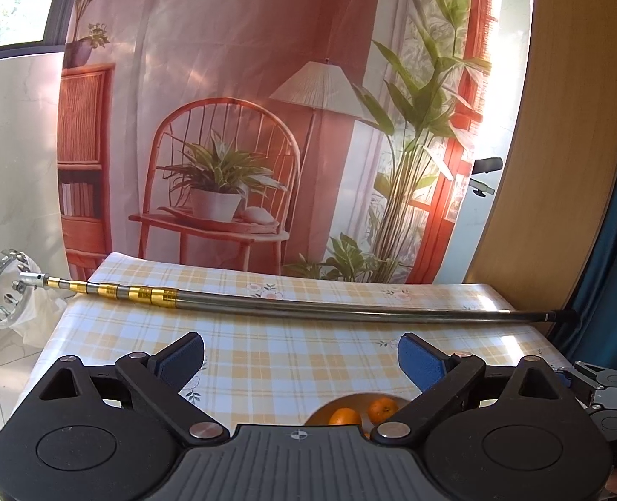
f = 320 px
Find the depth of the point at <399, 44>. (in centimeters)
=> Approx. 68.7 centimetres.
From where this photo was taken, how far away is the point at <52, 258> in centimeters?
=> Approx. 95.2 centimetres.
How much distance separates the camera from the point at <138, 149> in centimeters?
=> Approx. 74.0 centimetres.
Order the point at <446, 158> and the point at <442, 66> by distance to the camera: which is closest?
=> The point at <442, 66>.
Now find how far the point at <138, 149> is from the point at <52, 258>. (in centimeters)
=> Approx. 65.7 centimetres.
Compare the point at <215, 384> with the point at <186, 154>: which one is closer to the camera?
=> The point at <215, 384>.
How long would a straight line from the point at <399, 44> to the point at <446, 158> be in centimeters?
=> Approx. 35.2 centimetres.
